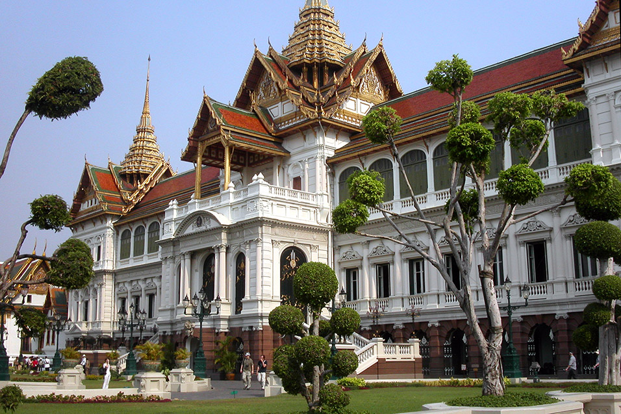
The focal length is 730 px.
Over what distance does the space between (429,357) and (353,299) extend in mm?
5739

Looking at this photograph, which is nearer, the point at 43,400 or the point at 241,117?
the point at 43,400

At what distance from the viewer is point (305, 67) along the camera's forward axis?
1670 inches

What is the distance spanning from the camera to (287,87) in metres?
40.0

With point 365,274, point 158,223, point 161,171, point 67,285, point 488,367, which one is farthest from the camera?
point 161,171

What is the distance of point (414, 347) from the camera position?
30156 millimetres

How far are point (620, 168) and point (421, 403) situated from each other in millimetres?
13558

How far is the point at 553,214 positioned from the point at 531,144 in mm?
11519

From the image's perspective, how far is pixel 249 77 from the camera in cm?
4338

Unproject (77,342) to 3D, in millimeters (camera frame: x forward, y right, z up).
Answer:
(53688, -17047, -9938)

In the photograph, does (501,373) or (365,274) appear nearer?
(501,373)

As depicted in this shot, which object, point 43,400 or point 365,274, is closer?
point 43,400

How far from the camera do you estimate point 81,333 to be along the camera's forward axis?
53281mm

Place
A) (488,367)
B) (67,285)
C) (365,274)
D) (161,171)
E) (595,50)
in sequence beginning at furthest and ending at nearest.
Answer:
(161,171) > (365,274) > (595,50) > (67,285) > (488,367)

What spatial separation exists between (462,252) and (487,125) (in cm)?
1581

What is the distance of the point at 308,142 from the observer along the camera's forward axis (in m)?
39.0

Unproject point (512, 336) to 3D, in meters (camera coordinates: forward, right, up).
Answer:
(29.11, 8.03, -5.13)

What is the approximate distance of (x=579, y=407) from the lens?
44.2 feet

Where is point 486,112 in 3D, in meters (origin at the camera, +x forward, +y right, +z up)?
(31.19, 7.50, 4.03)

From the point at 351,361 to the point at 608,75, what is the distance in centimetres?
1876

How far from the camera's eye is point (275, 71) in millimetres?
41531

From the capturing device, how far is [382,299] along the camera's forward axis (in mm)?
34438

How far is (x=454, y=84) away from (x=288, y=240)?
1851 centimetres
